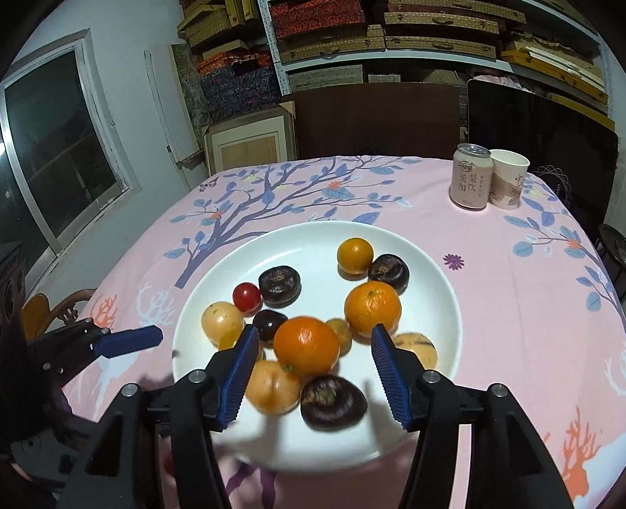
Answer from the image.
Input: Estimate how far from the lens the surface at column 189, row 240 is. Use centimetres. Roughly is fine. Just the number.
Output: 39
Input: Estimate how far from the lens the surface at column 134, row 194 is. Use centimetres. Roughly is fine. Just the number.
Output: 108
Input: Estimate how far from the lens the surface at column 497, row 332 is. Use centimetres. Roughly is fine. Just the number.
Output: 17
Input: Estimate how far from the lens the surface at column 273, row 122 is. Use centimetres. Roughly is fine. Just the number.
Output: 117
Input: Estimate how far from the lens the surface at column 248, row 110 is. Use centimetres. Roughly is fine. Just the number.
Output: 130
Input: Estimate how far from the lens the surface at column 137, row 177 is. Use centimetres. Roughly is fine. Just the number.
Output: 108
